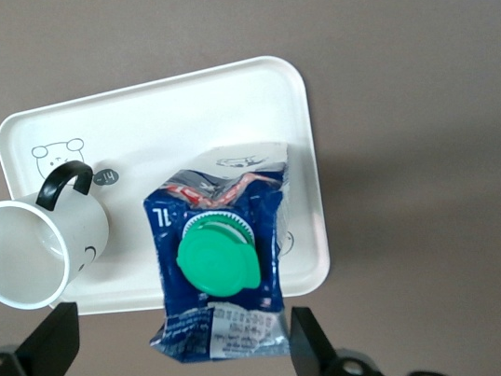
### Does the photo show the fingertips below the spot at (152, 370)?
No.

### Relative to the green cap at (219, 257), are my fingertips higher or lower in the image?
Lower.

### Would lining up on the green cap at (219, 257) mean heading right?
Yes.

